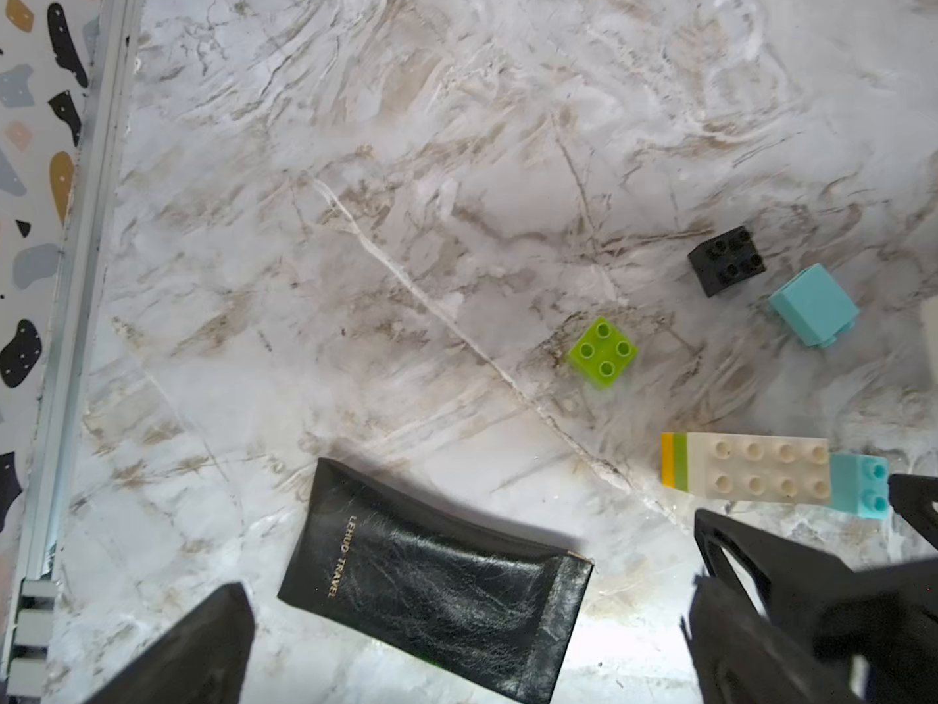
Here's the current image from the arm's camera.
how far sideways is the black leather pouch at (433, 583) from the tool tip
Options: left 0.8 in | right 0.8 in
left 0.8 in
Along the direction of approach, how far does the black leather pouch at (433, 583) lie ahead of the tips?
Options: 14.3 in | 4.4 in | 2.5 in | 8.0 in
4.4 in
